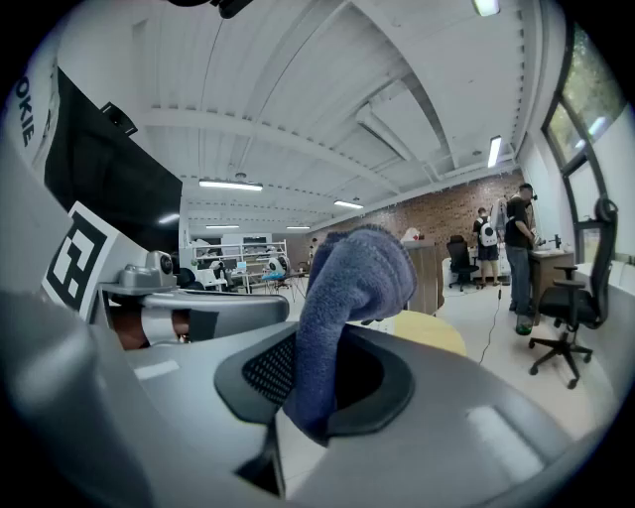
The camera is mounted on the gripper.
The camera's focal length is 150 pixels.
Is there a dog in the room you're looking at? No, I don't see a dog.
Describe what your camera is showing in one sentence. A fisheye view of a bright workshop-like room shows a blue-grey fabric item right in front of the gripper, with people standing by a brick wall and black office chairs on the right.
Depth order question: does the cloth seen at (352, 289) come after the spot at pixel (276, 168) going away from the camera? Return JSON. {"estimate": false}
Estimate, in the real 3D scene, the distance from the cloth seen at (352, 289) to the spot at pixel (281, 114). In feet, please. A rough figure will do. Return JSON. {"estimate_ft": 8}
